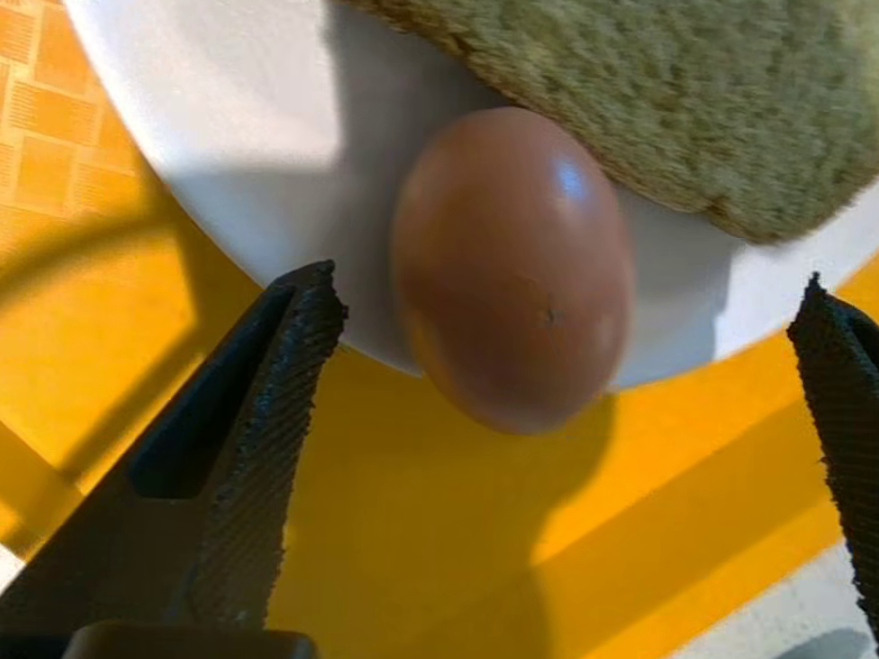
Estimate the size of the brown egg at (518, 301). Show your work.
Actual size ≈ 5.5 cm
Edge pixels: (480, 111), (544, 431)
Size in the image = √((544 − 480)² + (431 − 111)²) = 326 px
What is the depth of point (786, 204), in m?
0.156
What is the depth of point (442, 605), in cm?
21.0
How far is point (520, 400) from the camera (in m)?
0.121
